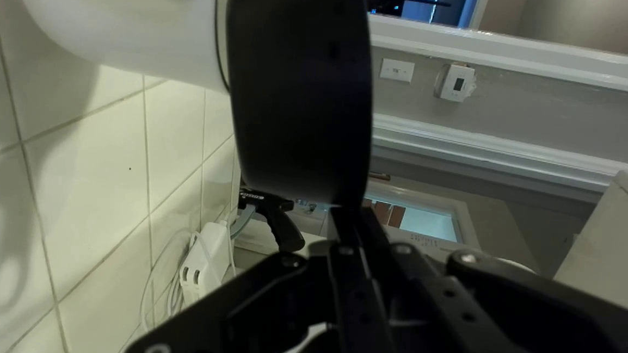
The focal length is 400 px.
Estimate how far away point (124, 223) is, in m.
0.326
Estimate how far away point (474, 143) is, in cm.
144.8
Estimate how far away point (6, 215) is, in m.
0.205
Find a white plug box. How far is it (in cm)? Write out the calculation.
Pixel: (396, 69)
Opposite edges: (381, 67), (413, 73)
Span in the image = sqrt((413 - 381)^2 + (73 - 67)^2) = 33 px
True span: about 11.4 cm
Depth = focal length * true span / span in the image = 400 * 11.4 / 33 = 138.2 cm
